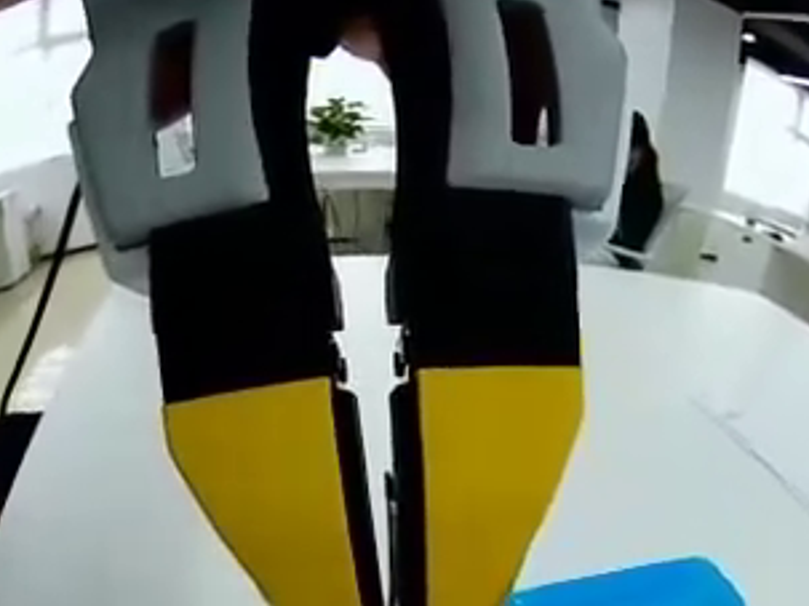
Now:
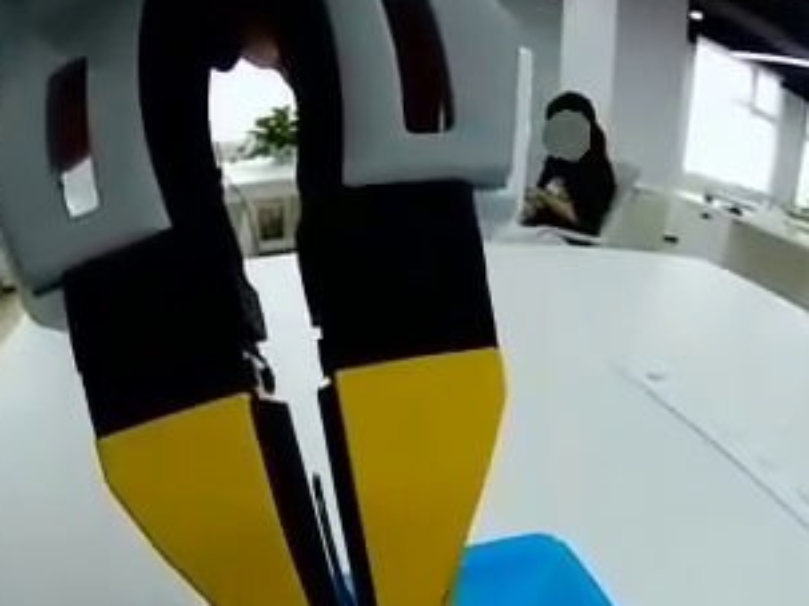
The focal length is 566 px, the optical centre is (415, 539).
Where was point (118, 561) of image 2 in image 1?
hidden
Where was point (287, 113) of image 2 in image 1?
[345, 105]
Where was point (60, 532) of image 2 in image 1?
hidden
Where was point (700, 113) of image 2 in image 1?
[744, 134]
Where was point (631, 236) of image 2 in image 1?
[674, 254]
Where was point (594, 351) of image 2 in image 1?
[678, 386]
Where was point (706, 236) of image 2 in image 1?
[746, 259]
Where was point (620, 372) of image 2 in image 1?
[703, 409]
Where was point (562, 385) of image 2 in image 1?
[657, 418]
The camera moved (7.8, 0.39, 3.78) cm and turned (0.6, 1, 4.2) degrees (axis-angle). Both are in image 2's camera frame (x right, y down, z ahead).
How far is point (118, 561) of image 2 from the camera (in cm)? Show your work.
Match in image 1: hidden, so can't triangulate
Estimated depth ≈ 25.1 cm
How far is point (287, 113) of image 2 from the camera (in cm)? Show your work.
Match in image 1: (345, 105)
Lens distortion: too large to triangulate
Estimated depth ≈ 241.3 cm
